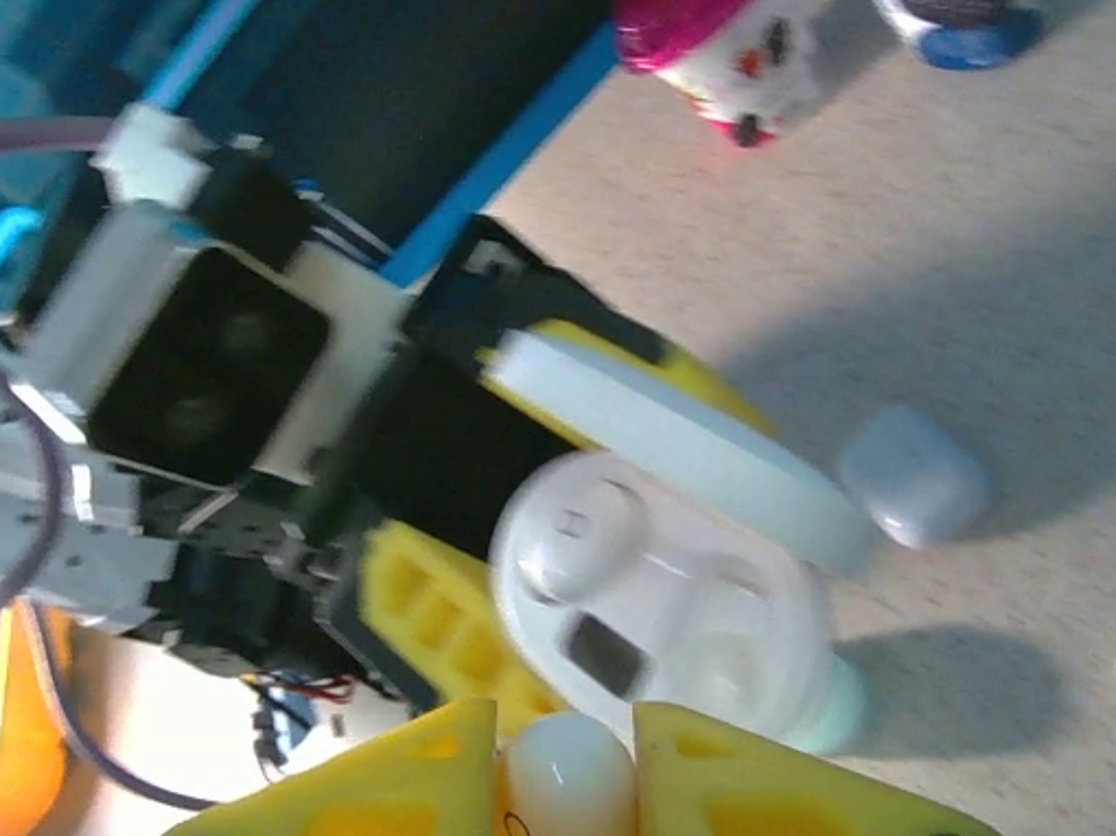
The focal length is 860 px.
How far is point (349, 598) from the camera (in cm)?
17.2
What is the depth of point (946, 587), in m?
0.33
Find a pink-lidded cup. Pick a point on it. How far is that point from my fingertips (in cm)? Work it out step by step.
Where the fingertips would meet: at (569, 747), depth ≈ 9.3 cm
Pink-lidded cup: at (712, 16), depth ≈ 41.6 cm
Ahead = object depth - fingertip depth = 41.6 - 9.3 = 32.3 cm
Right of the fingertips ≈ 7.5 cm
Down from the fingertips ≈ -23.6 cm
Distance = sqrt(ahead^2 + right^2 + down^2) = sqrt(32.3^2 + 7.5^2 + (-23.6)^2) = 40.7 cm
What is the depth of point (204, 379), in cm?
16.3
